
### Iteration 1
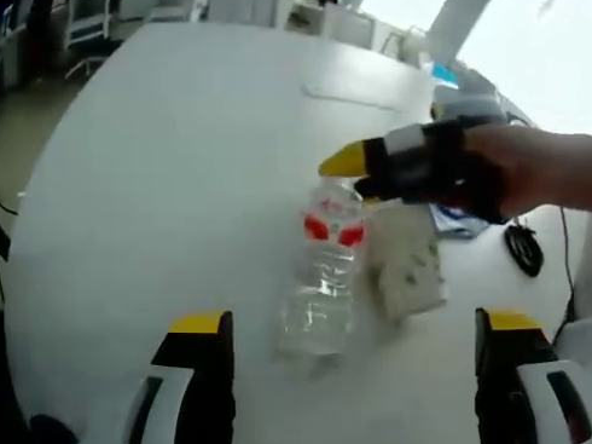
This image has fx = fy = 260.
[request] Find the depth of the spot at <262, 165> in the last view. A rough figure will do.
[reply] 29 cm
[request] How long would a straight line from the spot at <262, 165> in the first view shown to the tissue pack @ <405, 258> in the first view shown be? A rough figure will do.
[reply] 19 cm

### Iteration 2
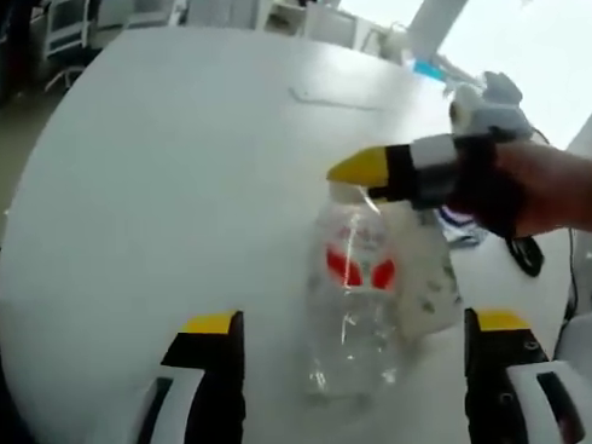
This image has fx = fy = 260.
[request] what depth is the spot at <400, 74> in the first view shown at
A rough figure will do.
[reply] 81 cm
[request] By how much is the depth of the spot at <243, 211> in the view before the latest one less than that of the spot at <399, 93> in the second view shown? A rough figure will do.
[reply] 42 cm
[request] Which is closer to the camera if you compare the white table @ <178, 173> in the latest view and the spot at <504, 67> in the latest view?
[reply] the white table @ <178, 173> in the latest view
